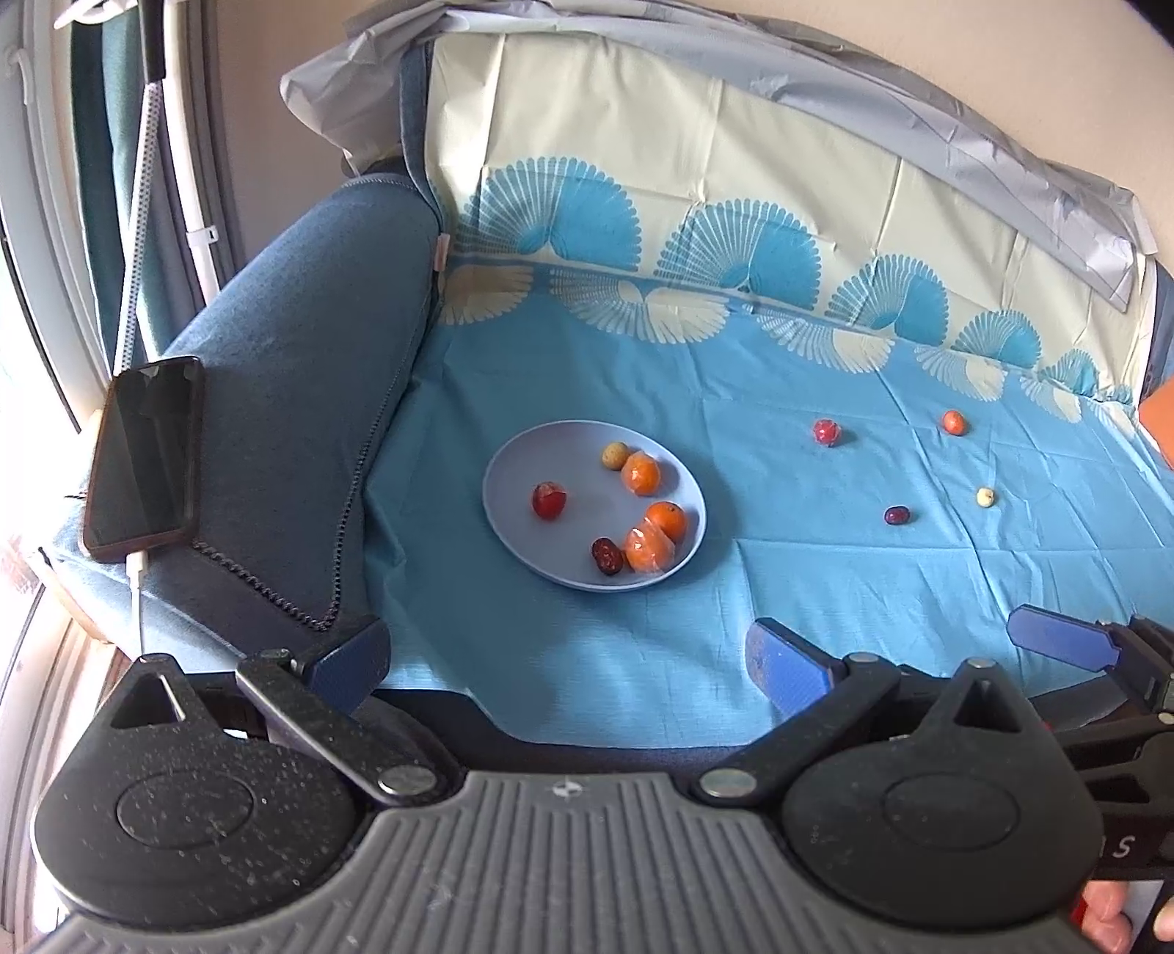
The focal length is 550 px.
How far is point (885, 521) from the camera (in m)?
0.530
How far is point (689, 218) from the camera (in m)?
0.713
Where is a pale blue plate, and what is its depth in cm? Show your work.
Location: (529, 539)
Edge pixels: (483, 506), (706, 506)
Apparent span = 706 - 483 = 223 px
True span ≈ 19.9 cm
Distance = focal length * true span / apparent span = 550 * 19.9 / 223 = 49.1 cm
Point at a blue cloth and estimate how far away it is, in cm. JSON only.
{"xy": [808, 572], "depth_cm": 47.3}
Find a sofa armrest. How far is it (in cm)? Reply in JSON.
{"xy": [293, 410], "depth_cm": 35.5}
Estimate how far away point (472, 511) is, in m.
0.473
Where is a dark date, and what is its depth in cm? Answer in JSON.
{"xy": [894, 515], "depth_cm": 52.1}
